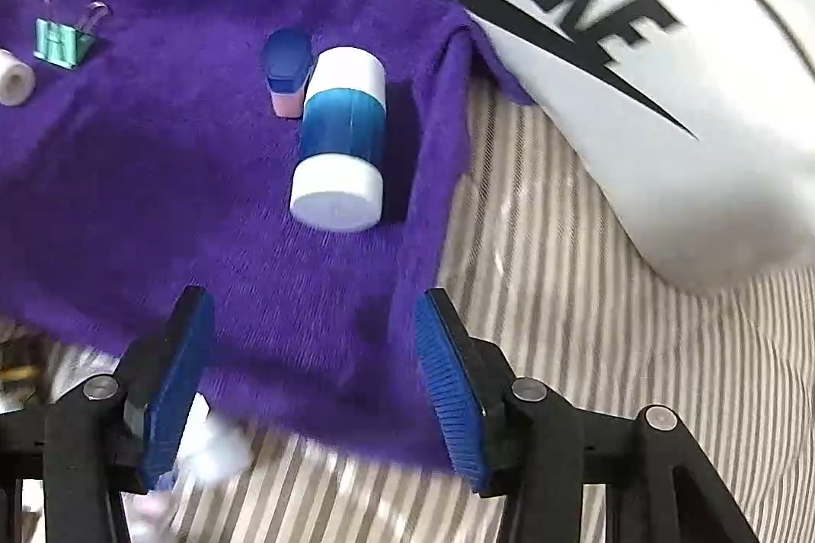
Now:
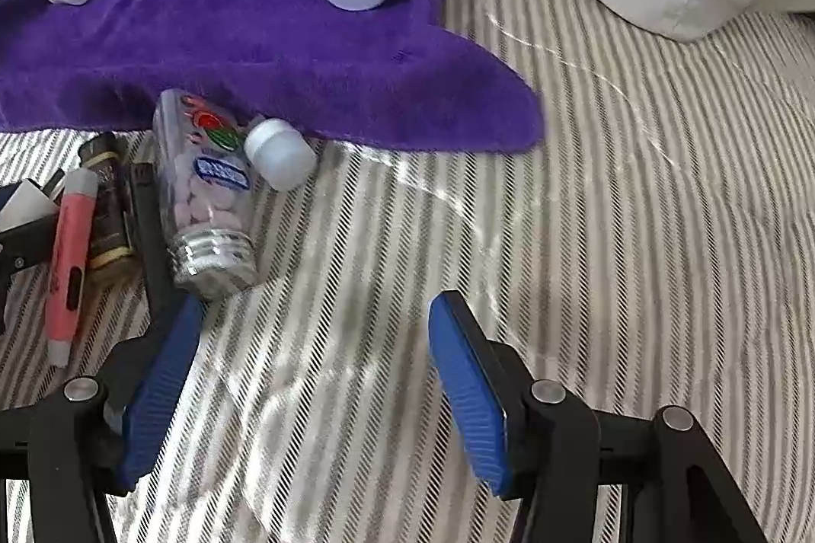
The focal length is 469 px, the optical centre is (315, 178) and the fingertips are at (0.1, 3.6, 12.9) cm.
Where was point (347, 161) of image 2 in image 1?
[289, 456]
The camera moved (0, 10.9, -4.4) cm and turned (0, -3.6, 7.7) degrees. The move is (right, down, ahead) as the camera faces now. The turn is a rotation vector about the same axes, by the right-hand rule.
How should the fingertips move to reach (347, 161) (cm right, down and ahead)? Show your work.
Same point in image 1: (289, 456)
Lens distortion: too large to triangulate
Estimated depth ≈ 19.4 cm
Right of the camera = (x − centre x) × depth / focal length = (347 − 315) × 19.4 / 469 = 1.3 cm
Down from the camera = (y − centre y) × depth / focal length = (161 − 178) × 19.4 / 469 = -0.7 cm
From the fingertips = (right, down, depth) − fingertips = (1.3, -0.7, 19.4) − (0.1, 3.6, 12.9) = (1.2, -4.3, 6.5) cm
Would closing now pinch that exact spot? no
